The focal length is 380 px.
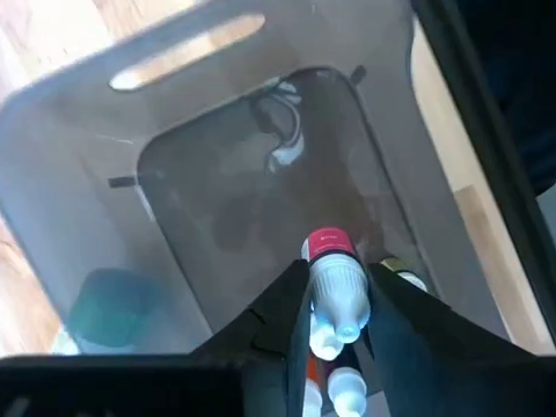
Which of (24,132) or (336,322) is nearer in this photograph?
(336,322)

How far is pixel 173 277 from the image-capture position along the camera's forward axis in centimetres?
20.4

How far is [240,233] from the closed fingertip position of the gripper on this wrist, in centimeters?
9.9

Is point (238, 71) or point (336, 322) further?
point (238, 71)

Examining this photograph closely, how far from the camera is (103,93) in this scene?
0.195m

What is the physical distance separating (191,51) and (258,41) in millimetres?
34

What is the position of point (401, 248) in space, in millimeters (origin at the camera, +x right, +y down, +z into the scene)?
(66, 21, 196)

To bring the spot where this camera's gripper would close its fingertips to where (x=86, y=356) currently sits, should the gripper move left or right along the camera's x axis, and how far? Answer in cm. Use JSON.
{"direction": "left", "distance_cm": 3.7}

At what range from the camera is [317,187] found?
195 millimetres

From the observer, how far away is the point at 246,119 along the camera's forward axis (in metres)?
0.193

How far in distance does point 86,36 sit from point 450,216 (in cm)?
20.7

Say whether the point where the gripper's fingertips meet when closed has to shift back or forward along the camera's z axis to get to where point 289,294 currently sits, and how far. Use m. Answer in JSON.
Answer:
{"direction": "back", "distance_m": 0.026}

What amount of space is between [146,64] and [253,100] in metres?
0.056

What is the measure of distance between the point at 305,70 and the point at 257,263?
0.103 m

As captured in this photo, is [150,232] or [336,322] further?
[150,232]

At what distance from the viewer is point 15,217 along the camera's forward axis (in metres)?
0.205

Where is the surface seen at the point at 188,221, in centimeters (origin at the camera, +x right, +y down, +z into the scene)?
(-4.7, 0.7, 20.1)

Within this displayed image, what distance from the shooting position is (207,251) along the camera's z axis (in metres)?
0.202

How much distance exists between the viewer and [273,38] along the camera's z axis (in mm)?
188

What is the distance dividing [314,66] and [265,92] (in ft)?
0.091

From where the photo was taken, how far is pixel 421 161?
191mm

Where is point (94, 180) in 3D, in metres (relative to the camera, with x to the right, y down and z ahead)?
(-0.095, -0.015, 0.200)

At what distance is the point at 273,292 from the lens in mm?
85

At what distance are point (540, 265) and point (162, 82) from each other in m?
0.222

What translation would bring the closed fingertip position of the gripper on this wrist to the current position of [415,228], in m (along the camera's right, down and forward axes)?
(0.055, -0.009, 0.086)
